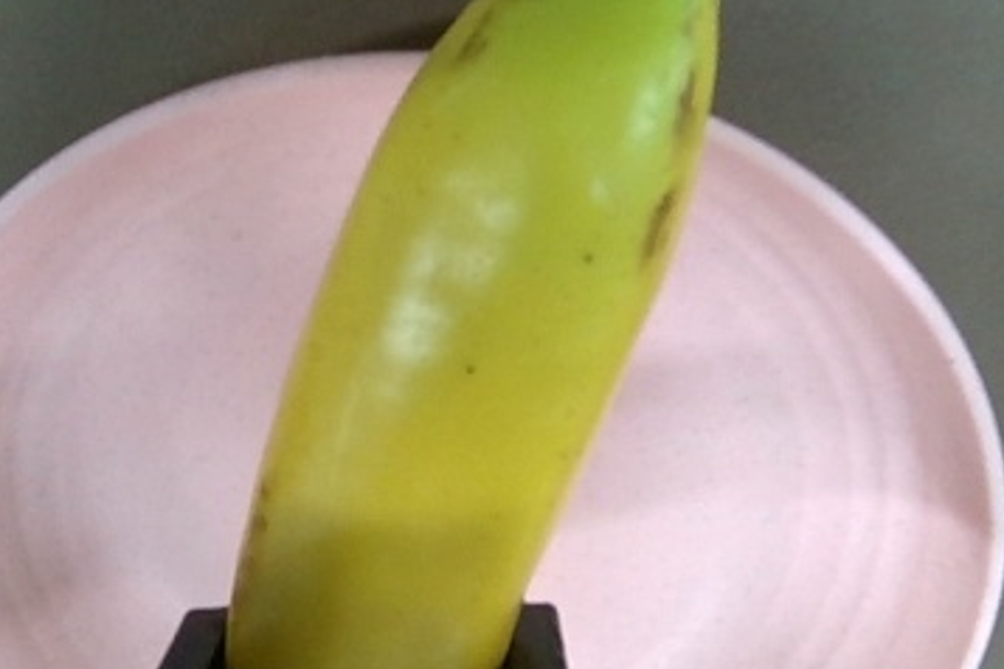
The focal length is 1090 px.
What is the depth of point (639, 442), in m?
0.196
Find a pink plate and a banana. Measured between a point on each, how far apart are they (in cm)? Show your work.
Pink plate: at (780, 555), depth ~ 20.2 cm
Banana: at (493, 276), depth ~ 11.4 cm
Gap across the image ~ 7.8 cm
Depth gap = 20.2 - 11.4 = 8.8 cm
Total distance = sqrt(gap across the image**2 + depth gap**2) = sqrt(7.8**2 + 8.8**2) = 11.8 cm
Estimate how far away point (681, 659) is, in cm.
21.5
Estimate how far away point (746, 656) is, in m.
0.212
